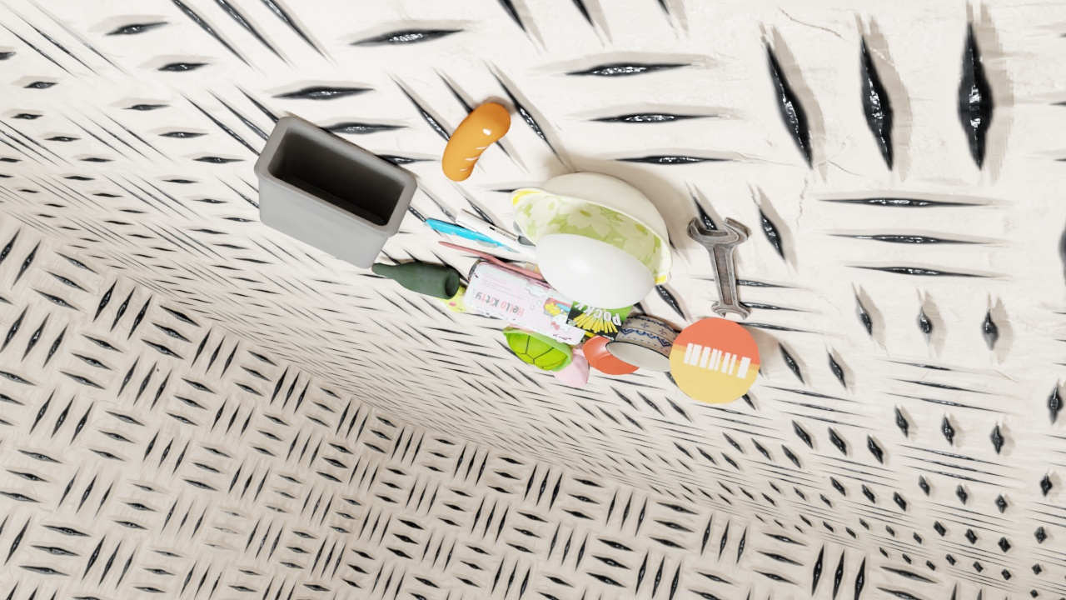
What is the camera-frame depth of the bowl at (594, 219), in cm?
87.3
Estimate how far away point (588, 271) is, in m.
0.89
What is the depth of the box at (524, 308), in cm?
120.1
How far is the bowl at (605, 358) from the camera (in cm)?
130.7
